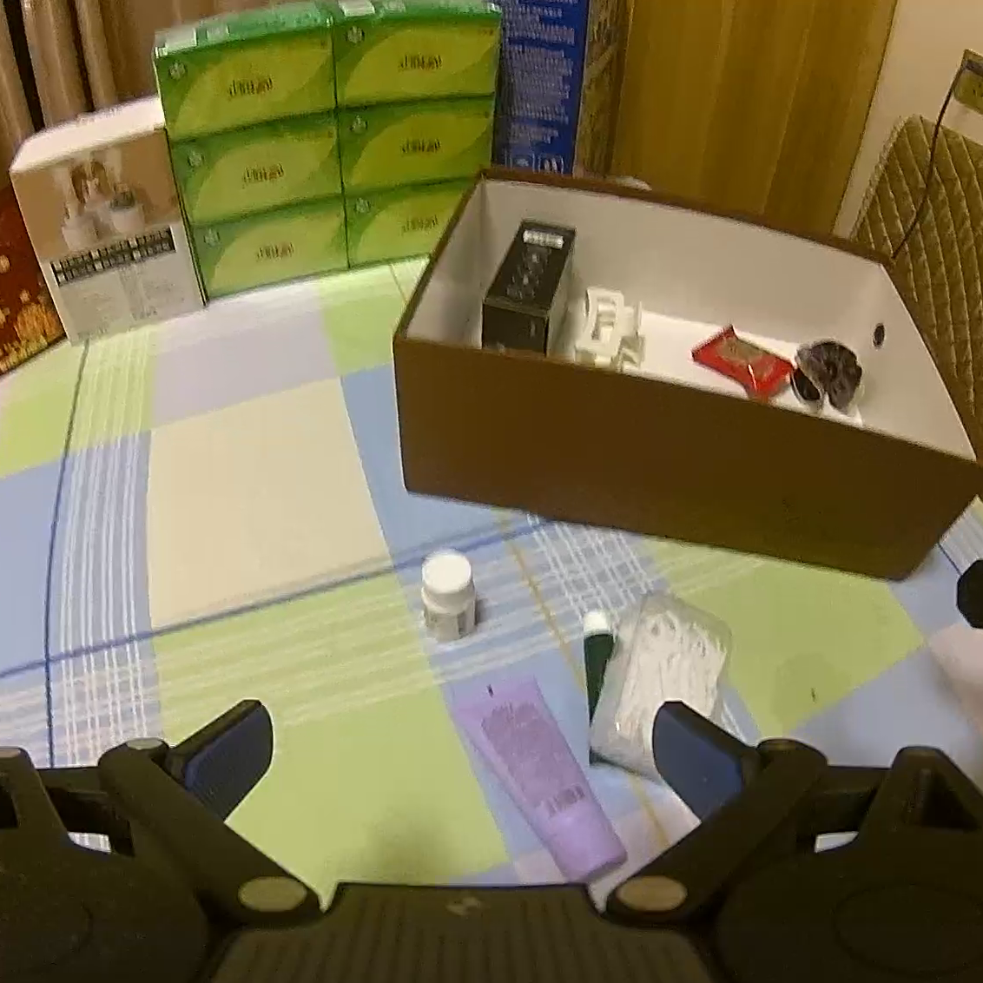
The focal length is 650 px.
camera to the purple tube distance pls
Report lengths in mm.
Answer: 309
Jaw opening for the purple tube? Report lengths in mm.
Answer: 34
